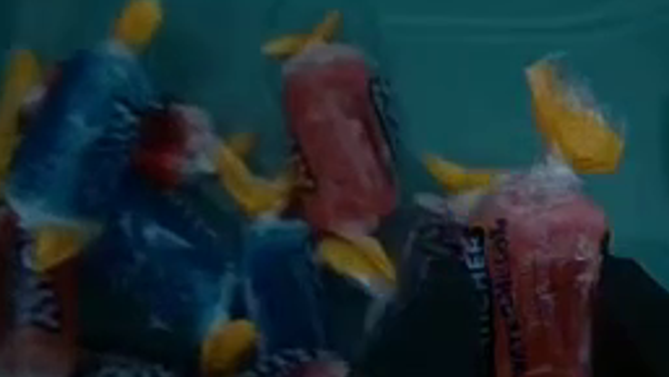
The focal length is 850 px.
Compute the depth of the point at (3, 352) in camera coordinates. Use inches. Roughly 6.0 in.
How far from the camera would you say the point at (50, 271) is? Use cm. Roughly 15.1 cm.
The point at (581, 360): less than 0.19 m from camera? Yes.
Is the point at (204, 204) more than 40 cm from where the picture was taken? No.
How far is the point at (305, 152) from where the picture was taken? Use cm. Roughly 15.7 cm.
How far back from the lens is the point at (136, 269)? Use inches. Roughly 6.2 in.
